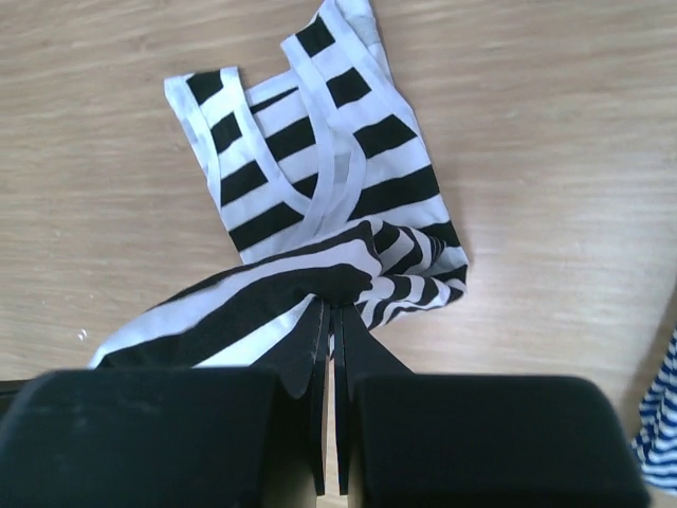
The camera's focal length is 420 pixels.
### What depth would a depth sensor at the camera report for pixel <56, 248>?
0.426m

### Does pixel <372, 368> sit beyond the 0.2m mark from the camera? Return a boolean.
false

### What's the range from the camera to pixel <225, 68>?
0.301m

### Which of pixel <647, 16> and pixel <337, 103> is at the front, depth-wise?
pixel <647, 16>

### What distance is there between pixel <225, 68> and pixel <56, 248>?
0.277m

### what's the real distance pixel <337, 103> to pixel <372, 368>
0.230m

